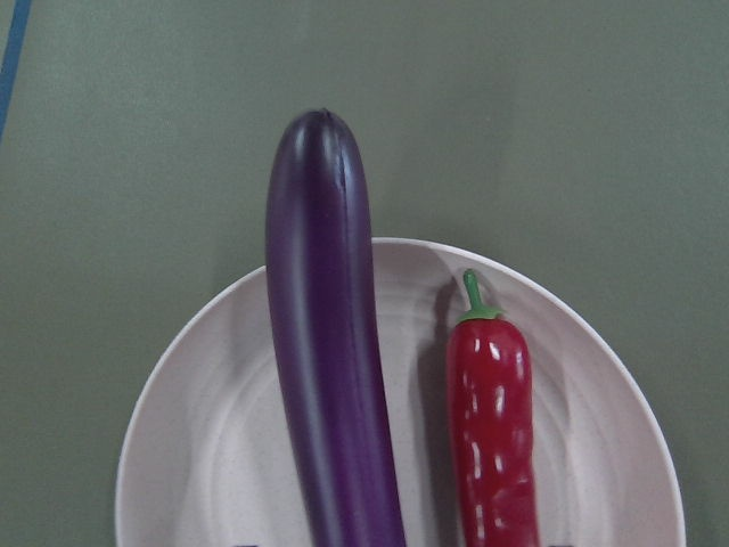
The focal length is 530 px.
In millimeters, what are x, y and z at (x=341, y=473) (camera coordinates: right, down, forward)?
(-9, 72, 195)

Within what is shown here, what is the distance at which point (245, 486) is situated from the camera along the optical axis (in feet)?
0.81

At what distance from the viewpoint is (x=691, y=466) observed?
0.22 metres

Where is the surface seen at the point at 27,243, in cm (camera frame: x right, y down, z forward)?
(-18.4, -1.8, 28.8)

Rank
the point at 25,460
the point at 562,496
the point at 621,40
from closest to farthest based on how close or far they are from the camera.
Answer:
the point at 562,496 → the point at 621,40 → the point at 25,460

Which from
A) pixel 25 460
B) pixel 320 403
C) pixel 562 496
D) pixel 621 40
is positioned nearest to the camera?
pixel 320 403

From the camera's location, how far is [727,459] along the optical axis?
0.22 meters

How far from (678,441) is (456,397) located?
0.10 metres

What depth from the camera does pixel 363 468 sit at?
0.643ft

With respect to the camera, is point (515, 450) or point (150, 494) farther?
point (150, 494)

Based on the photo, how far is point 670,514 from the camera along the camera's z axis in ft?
0.64

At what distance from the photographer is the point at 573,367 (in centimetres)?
21.9

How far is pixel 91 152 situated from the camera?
0.945 feet

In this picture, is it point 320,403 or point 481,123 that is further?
point 481,123

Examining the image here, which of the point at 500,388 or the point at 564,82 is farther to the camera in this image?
the point at 564,82

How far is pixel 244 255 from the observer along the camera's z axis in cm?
26.7

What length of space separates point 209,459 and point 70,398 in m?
0.09

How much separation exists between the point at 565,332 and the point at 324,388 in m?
0.10

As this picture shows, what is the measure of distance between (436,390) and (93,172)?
214 mm

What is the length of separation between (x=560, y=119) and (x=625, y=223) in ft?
0.19

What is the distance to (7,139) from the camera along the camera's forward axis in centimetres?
29.8

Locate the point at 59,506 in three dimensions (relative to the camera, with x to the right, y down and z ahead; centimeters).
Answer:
(-15.4, 11.6, 26.7)

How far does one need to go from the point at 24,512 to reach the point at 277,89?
0.25m
